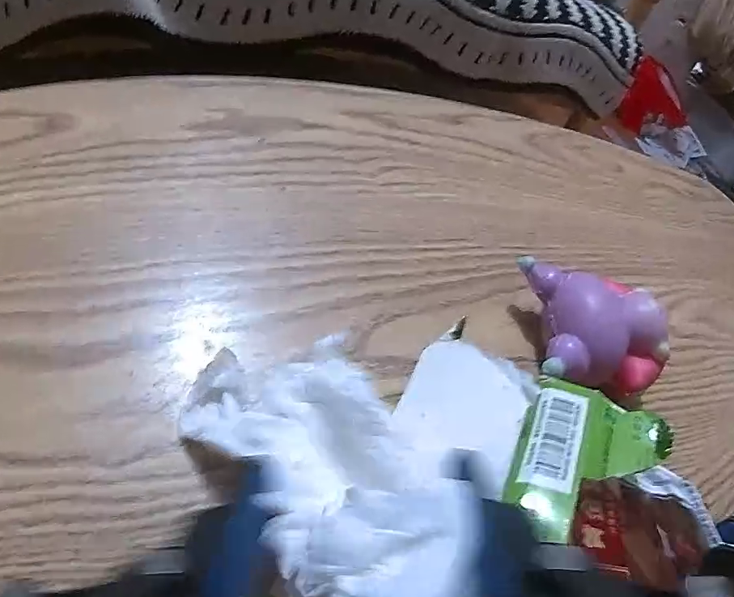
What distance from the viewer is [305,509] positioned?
9.9cm

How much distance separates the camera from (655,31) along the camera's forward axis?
5.615 feet

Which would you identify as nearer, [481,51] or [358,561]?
[358,561]

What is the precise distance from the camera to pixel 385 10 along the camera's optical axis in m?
0.666

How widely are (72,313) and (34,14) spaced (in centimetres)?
59.4

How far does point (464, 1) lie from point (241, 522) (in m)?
0.820

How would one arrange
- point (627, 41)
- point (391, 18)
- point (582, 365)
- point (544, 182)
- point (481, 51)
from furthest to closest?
point (627, 41) > point (481, 51) > point (391, 18) > point (544, 182) > point (582, 365)

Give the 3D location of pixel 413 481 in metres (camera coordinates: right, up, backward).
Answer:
(0.010, -0.039, -0.102)

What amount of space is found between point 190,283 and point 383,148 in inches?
5.82

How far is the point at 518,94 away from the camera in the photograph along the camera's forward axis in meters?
0.865

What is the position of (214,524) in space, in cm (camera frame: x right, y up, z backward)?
(-2.9, -4.3, -8.5)

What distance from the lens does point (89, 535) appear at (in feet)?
0.382

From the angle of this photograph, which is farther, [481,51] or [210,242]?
[481,51]

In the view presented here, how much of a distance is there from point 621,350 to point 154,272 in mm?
194

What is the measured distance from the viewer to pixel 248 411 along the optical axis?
0.437 feet

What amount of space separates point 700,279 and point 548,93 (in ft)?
2.226

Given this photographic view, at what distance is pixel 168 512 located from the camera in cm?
13.0

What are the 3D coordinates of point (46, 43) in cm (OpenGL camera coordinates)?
(-42.5, 35.7, -50.6)

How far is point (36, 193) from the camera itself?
0.184 m

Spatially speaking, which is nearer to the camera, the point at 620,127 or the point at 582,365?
the point at 582,365

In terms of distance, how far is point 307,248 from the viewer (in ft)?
0.697

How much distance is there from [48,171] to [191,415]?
14.4 centimetres

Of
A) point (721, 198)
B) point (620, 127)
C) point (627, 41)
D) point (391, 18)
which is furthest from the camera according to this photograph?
point (620, 127)
